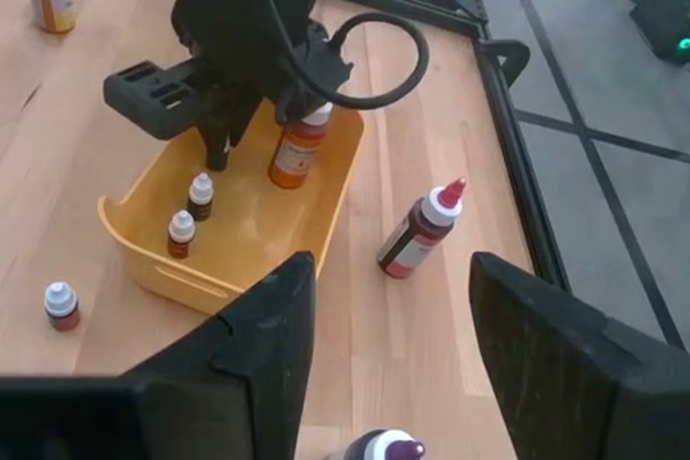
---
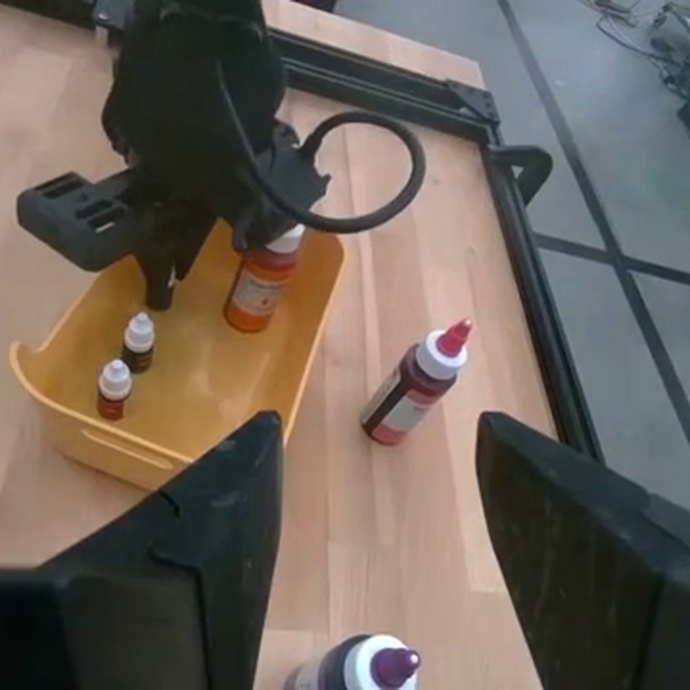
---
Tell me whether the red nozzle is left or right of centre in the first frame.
right

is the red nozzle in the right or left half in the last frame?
right

